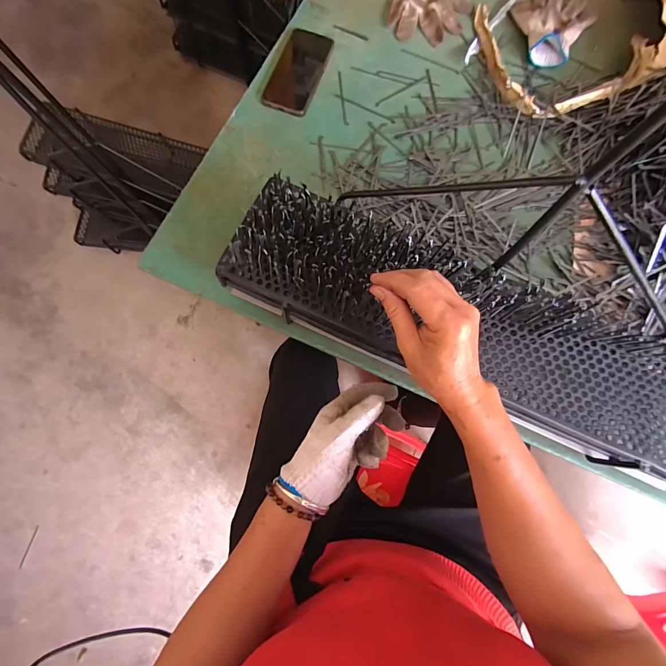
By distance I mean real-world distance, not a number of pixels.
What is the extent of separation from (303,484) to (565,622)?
0.23 meters

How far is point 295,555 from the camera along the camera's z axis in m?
0.33

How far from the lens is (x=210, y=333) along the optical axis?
108.8 cm

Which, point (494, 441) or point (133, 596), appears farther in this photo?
point (133, 596)

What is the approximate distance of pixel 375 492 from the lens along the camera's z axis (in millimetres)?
549

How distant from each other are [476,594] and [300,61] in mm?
815

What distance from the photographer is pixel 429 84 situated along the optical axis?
1.916ft

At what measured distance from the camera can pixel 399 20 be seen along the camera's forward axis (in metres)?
0.61

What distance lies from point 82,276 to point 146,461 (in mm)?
642

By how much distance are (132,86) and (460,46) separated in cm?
132.7

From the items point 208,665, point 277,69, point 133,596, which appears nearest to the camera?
point 208,665

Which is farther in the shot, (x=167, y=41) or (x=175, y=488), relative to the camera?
(x=167, y=41)

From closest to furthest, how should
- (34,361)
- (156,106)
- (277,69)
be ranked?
(277,69)
(34,361)
(156,106)

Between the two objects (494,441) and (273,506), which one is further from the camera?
(273,506)

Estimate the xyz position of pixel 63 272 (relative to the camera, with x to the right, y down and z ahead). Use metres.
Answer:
(-0.897, -0.202, 1.125)

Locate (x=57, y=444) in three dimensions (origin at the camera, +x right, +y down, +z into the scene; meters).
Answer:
(-0.832, 0.337, 1.019)

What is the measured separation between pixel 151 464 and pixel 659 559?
1.52 m

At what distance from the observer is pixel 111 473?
1.02 m

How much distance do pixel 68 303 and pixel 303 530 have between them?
118.3cm

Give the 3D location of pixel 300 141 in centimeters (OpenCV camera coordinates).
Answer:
(-5.3, -30.9, 54.5)

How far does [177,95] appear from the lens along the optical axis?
1.32 meters

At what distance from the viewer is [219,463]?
3.288 feet

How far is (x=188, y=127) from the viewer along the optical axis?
1.28m
